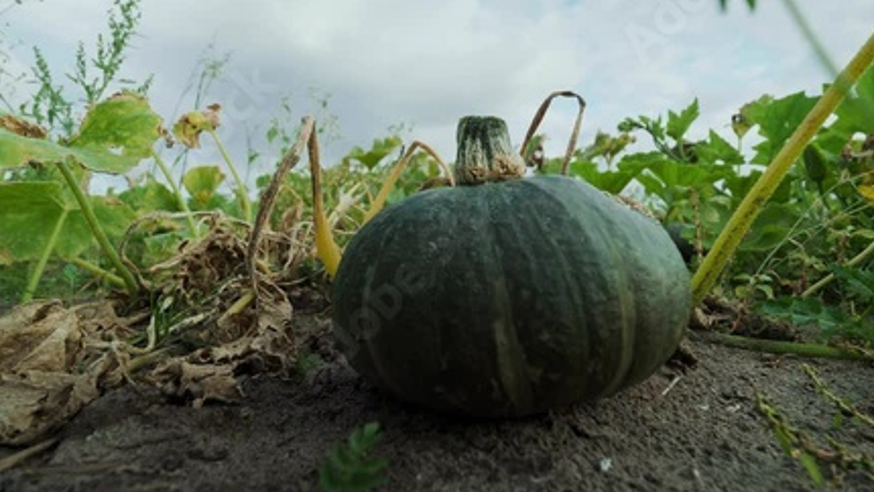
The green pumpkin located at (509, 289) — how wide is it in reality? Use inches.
About 7.7 inches
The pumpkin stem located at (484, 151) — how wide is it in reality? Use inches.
About 1.6 inches
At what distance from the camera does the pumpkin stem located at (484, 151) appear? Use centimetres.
About 63.0 centimetres
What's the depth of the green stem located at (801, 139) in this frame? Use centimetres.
About 60.7 centimetres
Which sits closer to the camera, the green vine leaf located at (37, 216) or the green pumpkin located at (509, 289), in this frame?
The green pumpkin
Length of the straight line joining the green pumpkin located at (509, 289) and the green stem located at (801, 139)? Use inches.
About 8.5 inches
